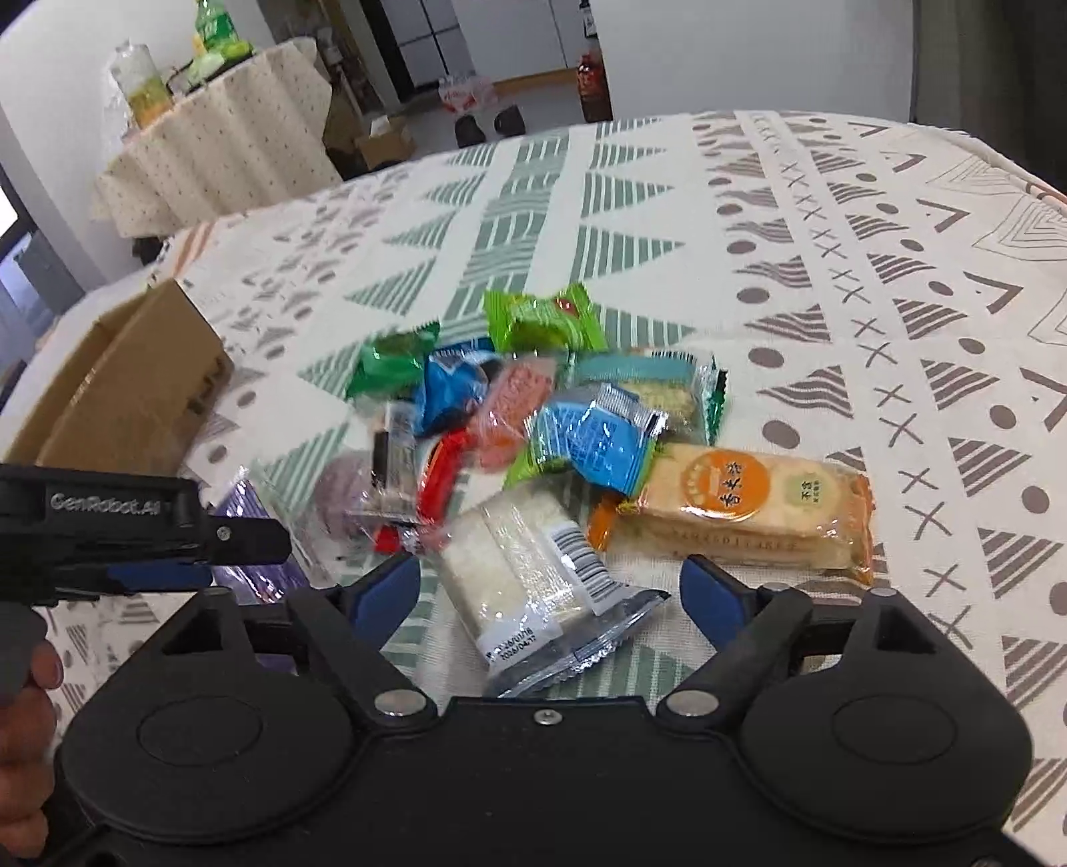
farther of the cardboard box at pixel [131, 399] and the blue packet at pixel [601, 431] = the cardboard box
